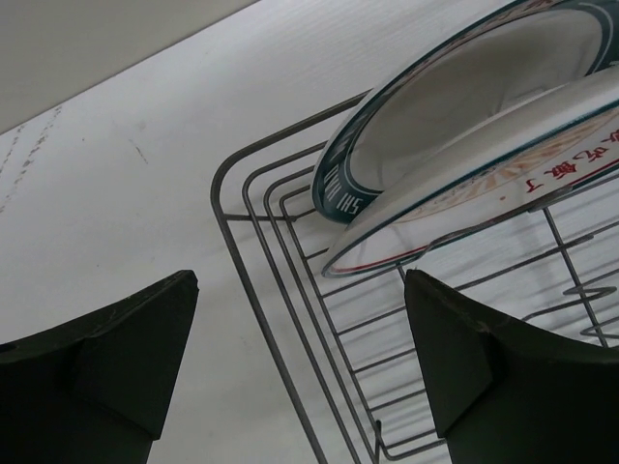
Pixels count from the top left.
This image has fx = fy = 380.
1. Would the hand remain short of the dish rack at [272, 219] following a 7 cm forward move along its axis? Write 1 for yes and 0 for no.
1
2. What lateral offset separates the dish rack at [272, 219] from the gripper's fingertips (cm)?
My estimate is 2.4 cm to the left.
